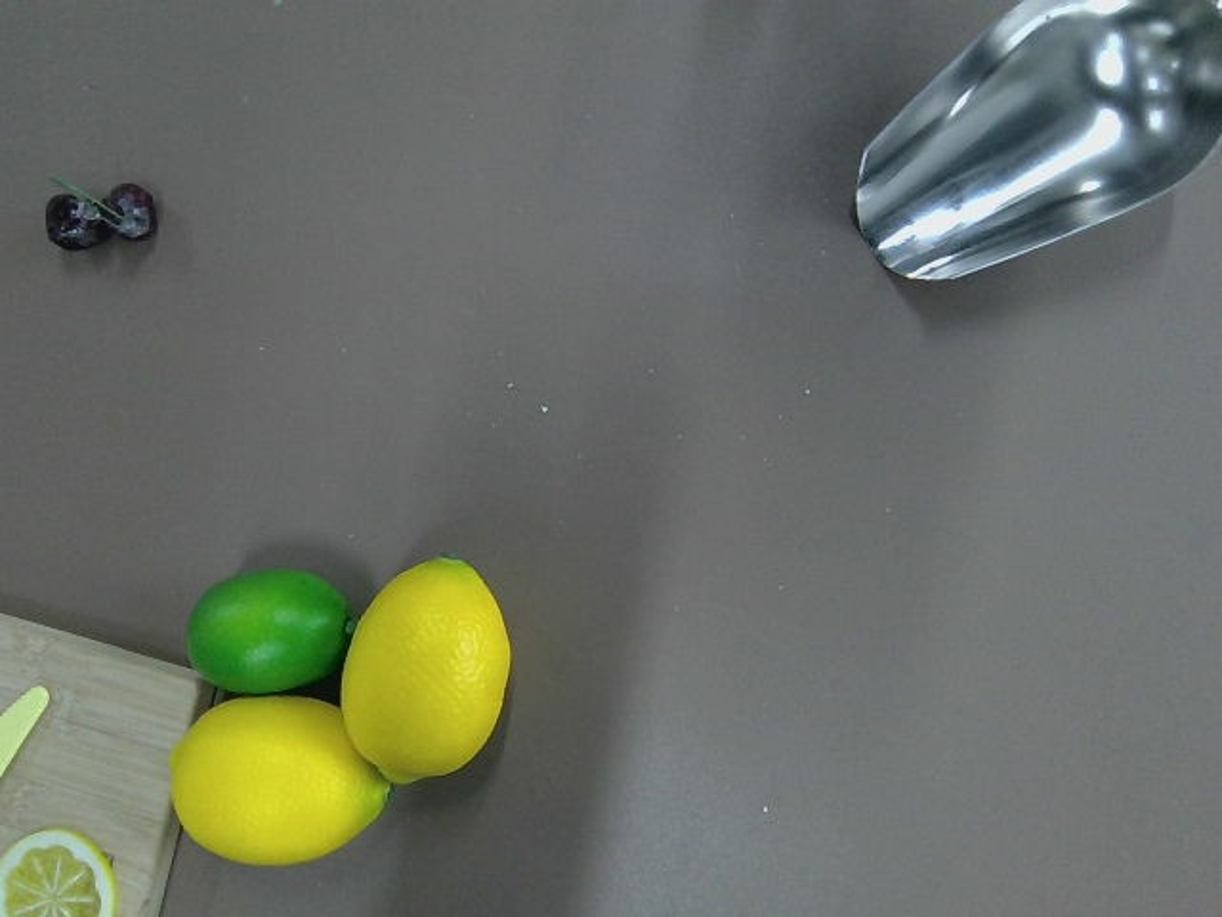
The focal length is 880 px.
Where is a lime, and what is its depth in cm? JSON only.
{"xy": [270, 631], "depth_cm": 36.6}
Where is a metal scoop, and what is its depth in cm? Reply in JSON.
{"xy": [1083, 104], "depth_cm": 36.3}
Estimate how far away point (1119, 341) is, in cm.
37.8
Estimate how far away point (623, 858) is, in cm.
38.6
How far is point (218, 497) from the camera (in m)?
0.42
